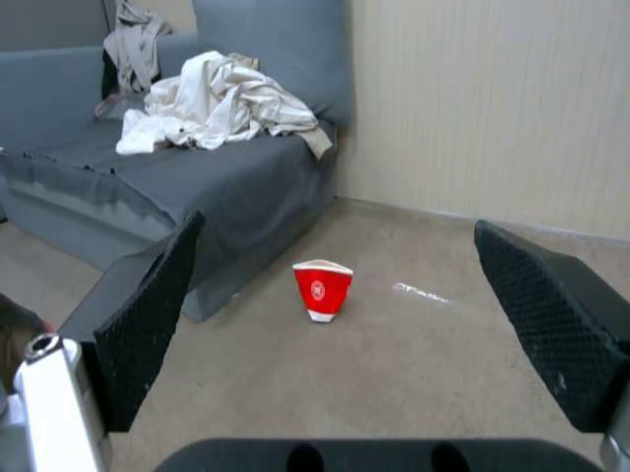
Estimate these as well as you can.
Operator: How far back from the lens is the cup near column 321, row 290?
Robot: About 78.3 cm.
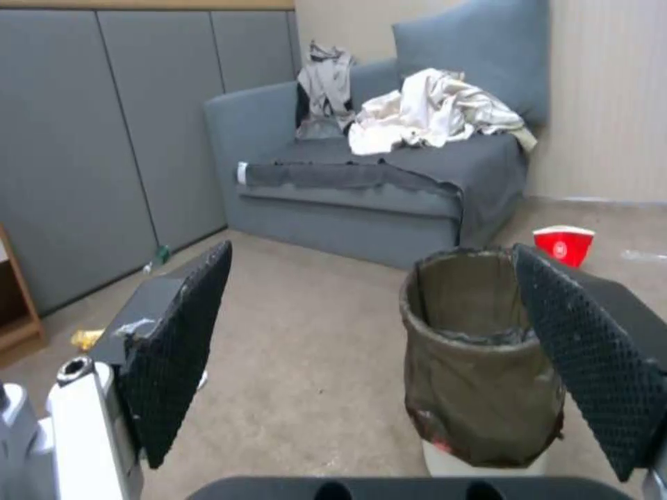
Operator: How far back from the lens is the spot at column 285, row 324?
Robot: About 104.9 cm.
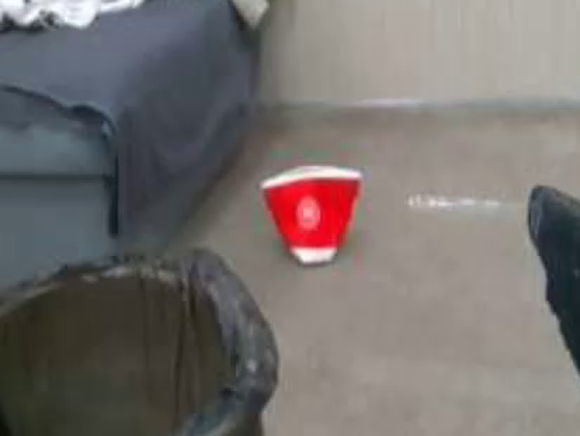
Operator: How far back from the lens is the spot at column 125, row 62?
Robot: About 99.4 cm.
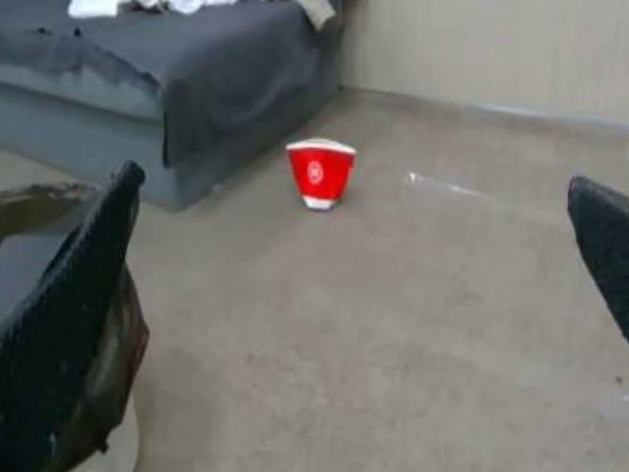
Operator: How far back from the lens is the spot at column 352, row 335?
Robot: About 80.2 cm.
